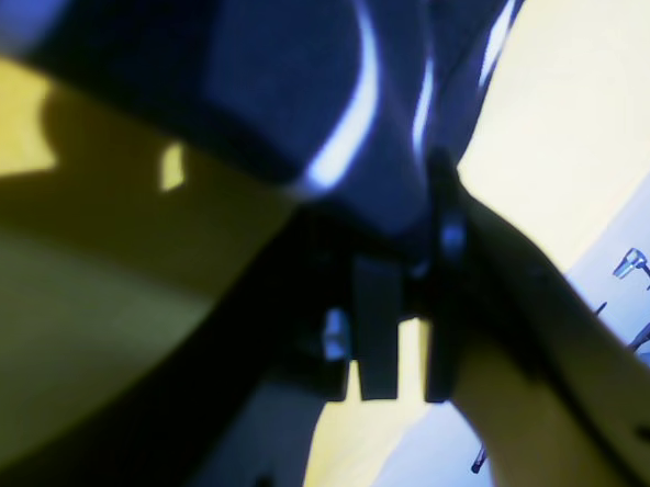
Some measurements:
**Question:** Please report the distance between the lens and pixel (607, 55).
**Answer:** 15.7 centimeters

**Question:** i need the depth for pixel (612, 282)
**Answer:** 31.5 centimeters

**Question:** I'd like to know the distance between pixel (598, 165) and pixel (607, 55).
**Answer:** 5.6 centimeters

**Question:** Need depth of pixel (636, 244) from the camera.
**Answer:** 29.5 centimeters

